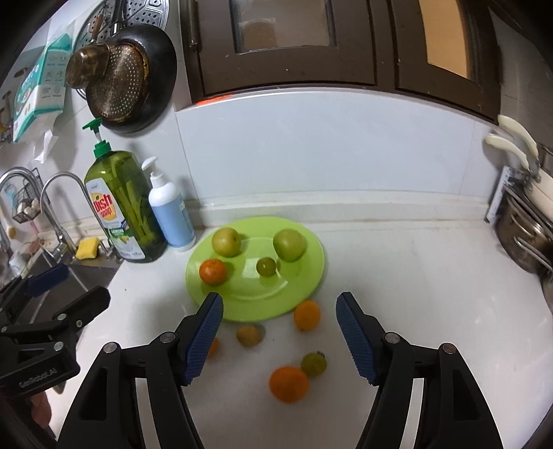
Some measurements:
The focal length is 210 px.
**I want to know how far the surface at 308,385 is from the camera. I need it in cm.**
17.4 centimetres

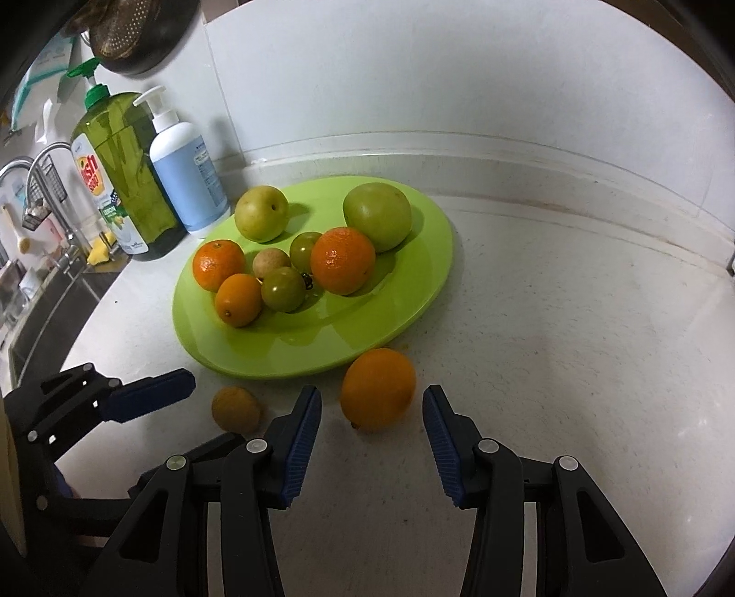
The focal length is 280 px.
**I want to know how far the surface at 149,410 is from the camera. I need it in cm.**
10.8 centimetres

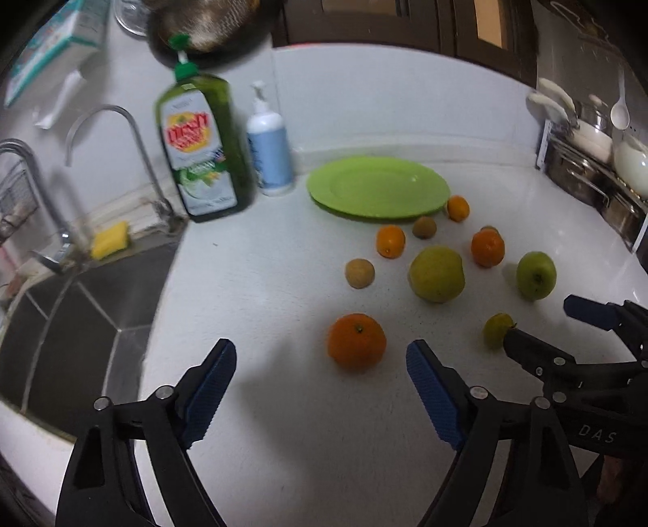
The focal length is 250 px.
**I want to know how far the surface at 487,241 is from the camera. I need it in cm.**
21.8 centimetres

